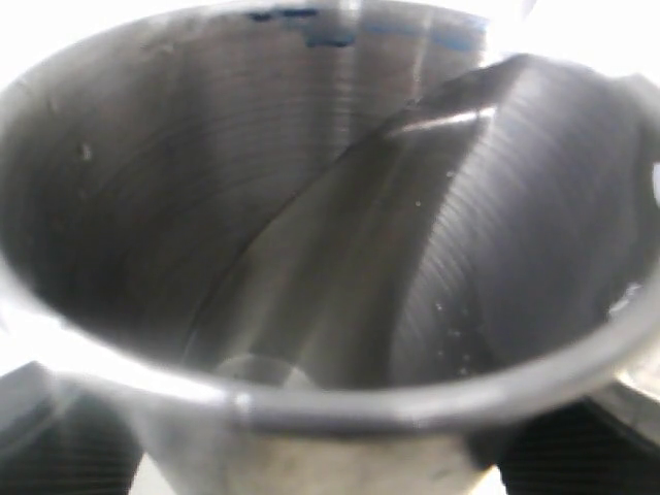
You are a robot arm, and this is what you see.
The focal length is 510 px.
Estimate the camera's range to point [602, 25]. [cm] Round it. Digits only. 38
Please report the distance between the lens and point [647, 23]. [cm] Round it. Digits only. 35
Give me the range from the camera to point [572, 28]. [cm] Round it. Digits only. 40
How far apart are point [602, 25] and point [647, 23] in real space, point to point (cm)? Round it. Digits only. 4
